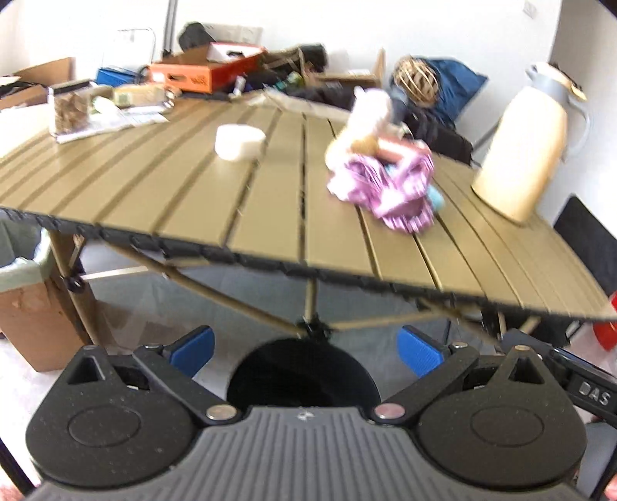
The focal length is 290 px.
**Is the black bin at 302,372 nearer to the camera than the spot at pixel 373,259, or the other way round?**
the spot at pixel 373,259

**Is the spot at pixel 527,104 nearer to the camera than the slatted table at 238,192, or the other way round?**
the slatted table at 238,192

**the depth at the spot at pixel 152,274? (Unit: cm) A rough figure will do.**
about 79 cm

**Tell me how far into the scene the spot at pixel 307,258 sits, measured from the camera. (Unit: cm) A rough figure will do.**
about 22 cm

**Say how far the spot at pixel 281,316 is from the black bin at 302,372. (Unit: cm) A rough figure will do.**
about 33 cm

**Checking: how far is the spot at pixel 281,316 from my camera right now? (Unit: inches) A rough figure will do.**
about 31 in

